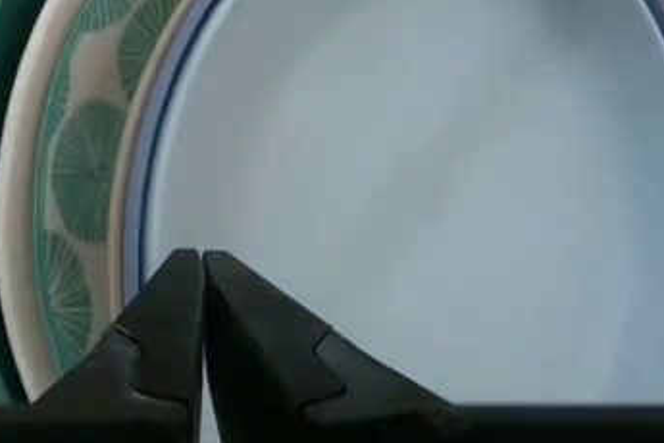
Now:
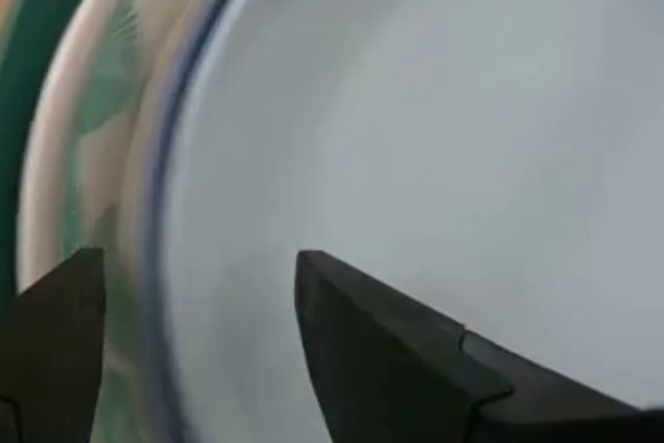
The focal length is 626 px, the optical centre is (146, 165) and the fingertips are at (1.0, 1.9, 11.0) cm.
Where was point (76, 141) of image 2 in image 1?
[77, 35]
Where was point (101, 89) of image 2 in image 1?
out of view
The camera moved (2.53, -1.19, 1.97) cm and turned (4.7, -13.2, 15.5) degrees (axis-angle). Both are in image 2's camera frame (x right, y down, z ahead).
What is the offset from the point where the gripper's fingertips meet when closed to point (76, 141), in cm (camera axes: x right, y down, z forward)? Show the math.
Same point in image 1: (77, 35)
Lens distortion: small
Without the rotation = (77, 35) rotated by (-4.7, 13.2, -15.5) degrees = (195, 91)
Disparity in x = 195 - 76 = 119 px
Pixels from centre = 195 - 146 = 49 px
Depth = (focal length · move right - pixels from centre · move ahead) / disparity = (626 · 2.53 - 49 · 1.97) / 119 = (1583.78 - 96.53) / 119 = 1487.25 / 119 = 12.5 cm
Right of the camera = (x - centre x) · depth / focal length = (76 - 146) · 12.5 / 626 = -1.4 cm
Down from the camera = (y - centre y) · depth / focal length = (141 - 165) · 12.5 / 626 = -0.5 cm
Offset = (right, down, depth) - fingertips = (-1.4, -0.5, 12.5) - (1.0, 1.9, 11.0) = (-2.4, -2.4, 1.5) cm
Between the fingers? no
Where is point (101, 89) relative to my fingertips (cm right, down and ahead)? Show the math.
Same point in image 1: out of view, so can't triangulate
Estimated depth ≈ 13.0 cm
Right of the camera = (x - centre x) · depth / focal length = (101 - 146) · 13.0 / 626 = -0.9 cm
Down from the camera = (y - centre y) · depth / focal length = (89 - 165) · 13.0 / 626 = -1.6 cm
Offset = (right, down, depth) - fingertips = (-0.9, -1.6, 13.0) - (1.0, 1.9, 11.0) = (-1.9, -3.5, 2.0) cm
Between the fingers? no
